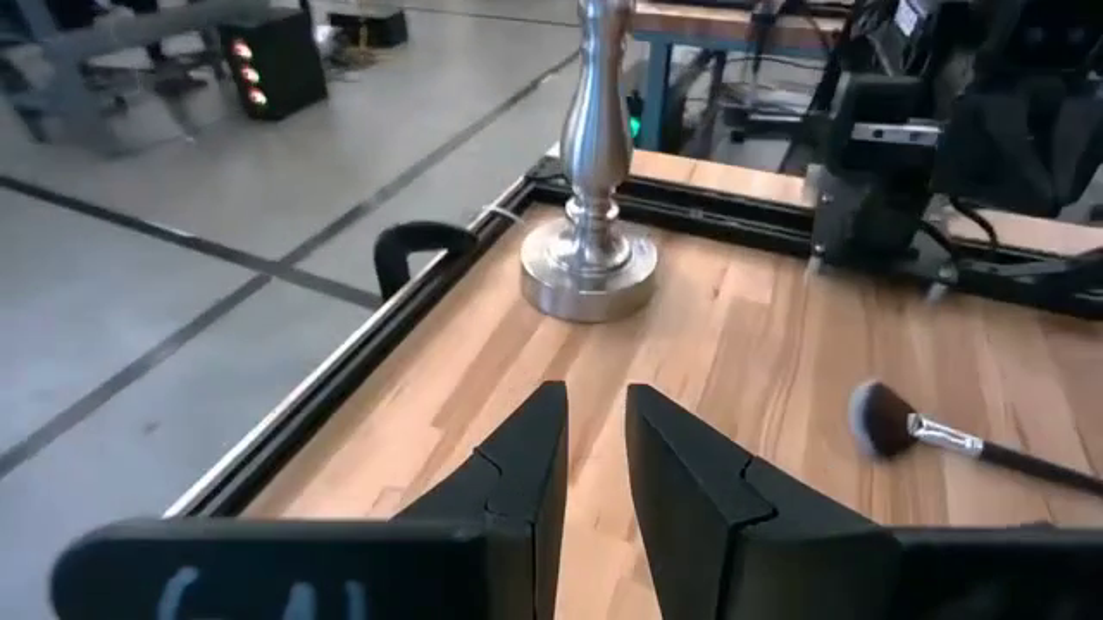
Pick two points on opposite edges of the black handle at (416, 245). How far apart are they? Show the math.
Actual size ≈ 8.6 cm
Edge pixels: (376, 270), (452, 225)
Apparent size = sqrt((452 - 376)^2 + (270 - 225)^2) = 88 px
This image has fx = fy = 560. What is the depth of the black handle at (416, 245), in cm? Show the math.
Distance from the camera = focal length * actual size / apparent size = 560 * 8.6 / 88 = 54.7 cm
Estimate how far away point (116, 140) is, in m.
2.903
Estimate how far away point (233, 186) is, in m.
2.535
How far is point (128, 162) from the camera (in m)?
2.725
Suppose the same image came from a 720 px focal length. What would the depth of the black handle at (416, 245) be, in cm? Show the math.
Distance from the camera = focal length * actual size / apparent size = 720 * 8.6 / 88 = 70.4 cm
